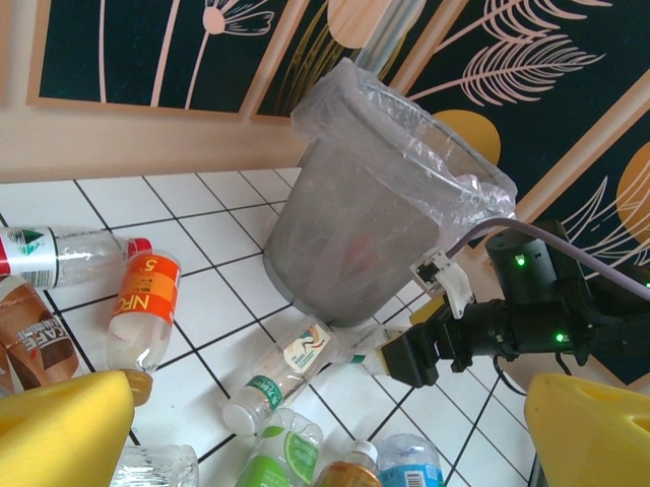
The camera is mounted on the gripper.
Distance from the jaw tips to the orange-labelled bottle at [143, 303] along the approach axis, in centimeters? 25.4 cm
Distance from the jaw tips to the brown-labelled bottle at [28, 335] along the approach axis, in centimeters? 18.1 cm
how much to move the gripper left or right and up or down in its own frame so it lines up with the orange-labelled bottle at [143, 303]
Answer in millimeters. 178 mm to the left, then 152 mm down
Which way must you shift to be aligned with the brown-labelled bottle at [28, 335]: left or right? left
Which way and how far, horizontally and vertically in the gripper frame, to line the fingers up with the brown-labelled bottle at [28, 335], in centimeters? 23.6 cm to the left, then 13.2 cm down
